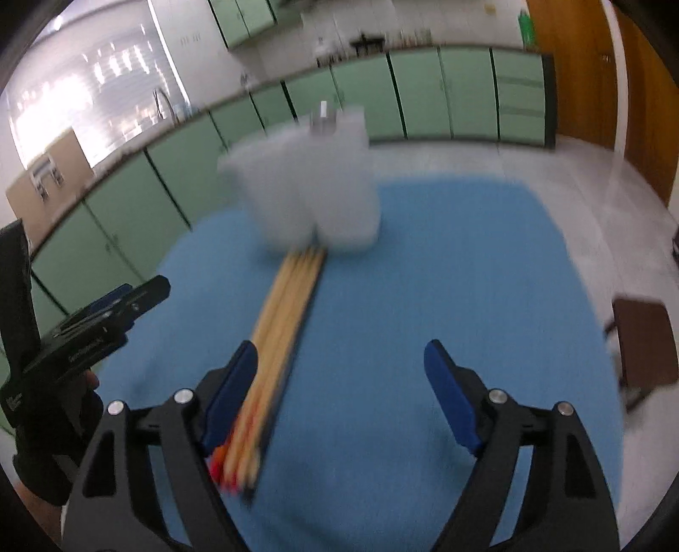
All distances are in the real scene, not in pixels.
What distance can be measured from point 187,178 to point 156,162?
9.26 inches

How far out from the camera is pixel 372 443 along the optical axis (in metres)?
0.138

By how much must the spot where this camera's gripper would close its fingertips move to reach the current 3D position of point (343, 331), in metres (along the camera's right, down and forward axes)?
(0.000, 0.005, 0.073)

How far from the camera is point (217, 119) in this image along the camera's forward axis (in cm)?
132.5

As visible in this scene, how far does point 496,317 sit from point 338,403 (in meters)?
0.132

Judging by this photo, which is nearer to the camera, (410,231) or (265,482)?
(265,482)

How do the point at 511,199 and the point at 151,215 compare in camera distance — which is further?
the point at 151,215

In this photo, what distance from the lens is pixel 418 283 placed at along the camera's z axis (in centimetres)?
21.6

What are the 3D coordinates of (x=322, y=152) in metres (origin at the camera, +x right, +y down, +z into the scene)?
(-0.016, -0.101, 0.192)

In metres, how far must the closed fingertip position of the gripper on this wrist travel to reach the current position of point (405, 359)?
0.065

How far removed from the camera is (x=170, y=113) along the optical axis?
1389 millimetres

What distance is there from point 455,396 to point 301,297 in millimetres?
175

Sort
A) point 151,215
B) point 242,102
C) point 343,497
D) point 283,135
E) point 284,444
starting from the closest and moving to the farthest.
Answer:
point 343,497
point 284,444
point 283,135
point 151,215
point 242,102

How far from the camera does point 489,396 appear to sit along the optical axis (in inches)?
2.79

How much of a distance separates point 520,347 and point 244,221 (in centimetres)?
39.2

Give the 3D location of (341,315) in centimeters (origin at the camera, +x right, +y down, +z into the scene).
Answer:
(0.0, 3.0, 21.4)

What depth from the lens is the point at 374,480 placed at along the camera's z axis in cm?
12.0

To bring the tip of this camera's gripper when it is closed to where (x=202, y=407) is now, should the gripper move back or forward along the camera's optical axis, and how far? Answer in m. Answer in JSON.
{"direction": "back", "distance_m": 0.060}

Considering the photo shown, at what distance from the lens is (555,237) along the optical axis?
0.670ft

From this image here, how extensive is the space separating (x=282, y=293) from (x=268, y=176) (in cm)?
11.2

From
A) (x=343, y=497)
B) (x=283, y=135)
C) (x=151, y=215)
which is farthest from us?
(x=151, y=215)

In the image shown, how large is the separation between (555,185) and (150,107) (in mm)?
2824

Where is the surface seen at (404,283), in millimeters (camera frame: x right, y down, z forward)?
(54, 4, 220)

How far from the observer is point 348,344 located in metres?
0.194

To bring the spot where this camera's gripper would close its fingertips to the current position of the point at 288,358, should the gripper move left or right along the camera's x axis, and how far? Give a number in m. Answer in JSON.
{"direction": "left", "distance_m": 0.043}

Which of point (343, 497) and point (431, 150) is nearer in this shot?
point (343, 497)

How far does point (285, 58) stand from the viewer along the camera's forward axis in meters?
1.982
